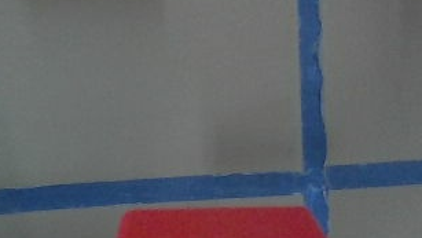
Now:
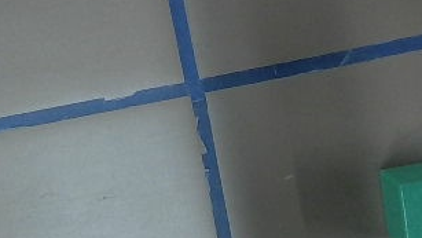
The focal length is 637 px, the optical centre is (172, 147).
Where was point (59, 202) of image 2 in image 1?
out of view
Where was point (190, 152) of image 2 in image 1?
out of view
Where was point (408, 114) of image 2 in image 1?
out of view
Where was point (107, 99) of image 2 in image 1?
out of view
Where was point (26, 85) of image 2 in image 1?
out of view
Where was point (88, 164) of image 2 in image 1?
out of view
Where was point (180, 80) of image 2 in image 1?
out of view
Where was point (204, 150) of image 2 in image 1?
out of view
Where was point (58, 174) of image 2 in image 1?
out of view
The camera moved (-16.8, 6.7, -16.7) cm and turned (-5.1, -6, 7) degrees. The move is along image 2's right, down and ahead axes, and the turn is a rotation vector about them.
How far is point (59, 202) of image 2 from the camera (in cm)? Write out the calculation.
Match in image 1: out of view, so can't triangulate
Estimated depth: about 45.3 cm
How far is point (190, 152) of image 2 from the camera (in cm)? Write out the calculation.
Match in image 1: out of view, so can't triangulate
Estimated depth: about 44.2 cm
